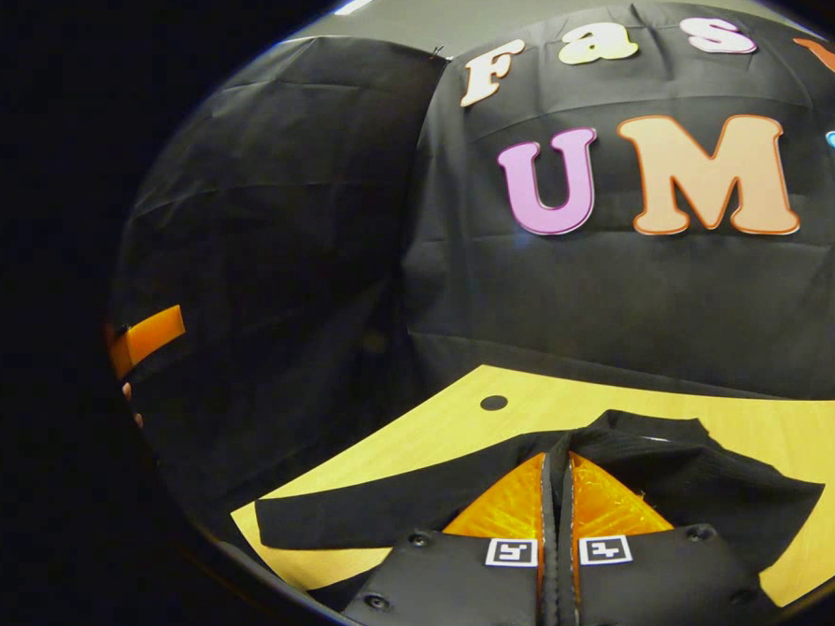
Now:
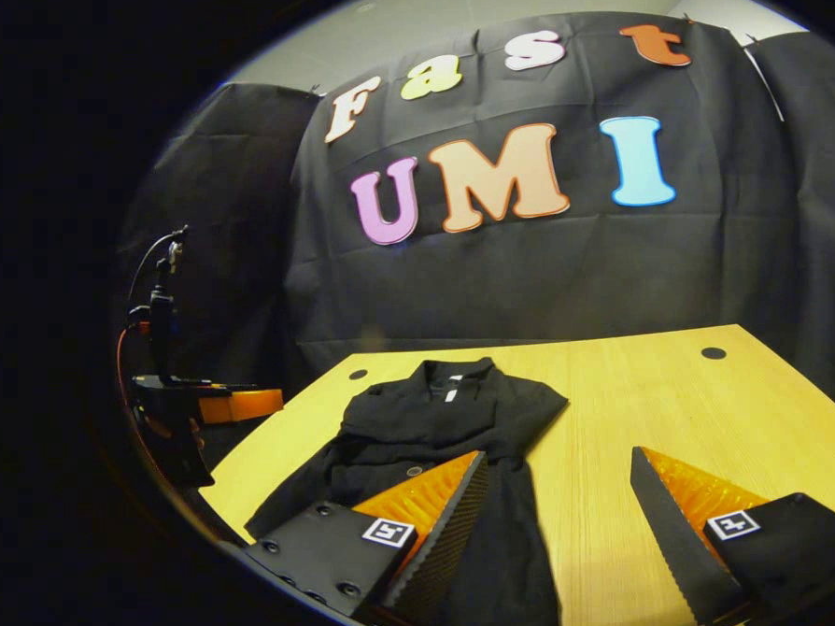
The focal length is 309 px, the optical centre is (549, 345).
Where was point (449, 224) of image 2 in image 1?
[642, 222]
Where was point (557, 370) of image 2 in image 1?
[780, 453]
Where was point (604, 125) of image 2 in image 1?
[831, 137]
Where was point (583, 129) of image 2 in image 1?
[809, 136]
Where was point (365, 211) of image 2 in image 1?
[517, 190]
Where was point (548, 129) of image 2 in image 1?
[774, 126]
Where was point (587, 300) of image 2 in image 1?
[799, 350]
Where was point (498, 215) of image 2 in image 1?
[711, 222]
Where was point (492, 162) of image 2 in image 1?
[707, 151]
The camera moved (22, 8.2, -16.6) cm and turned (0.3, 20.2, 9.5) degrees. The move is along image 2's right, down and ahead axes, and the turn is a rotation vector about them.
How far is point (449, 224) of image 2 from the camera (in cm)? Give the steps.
Match in image 1: (642, 222)
Lens distortion: too large to triangulate
Estimated depth ≈ 79.0 cm
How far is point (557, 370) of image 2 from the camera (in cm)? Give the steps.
Match in image 1: (780, 453)
Lens distortion: too large to triangulate
Estimated depth ≈ 60.6 cm
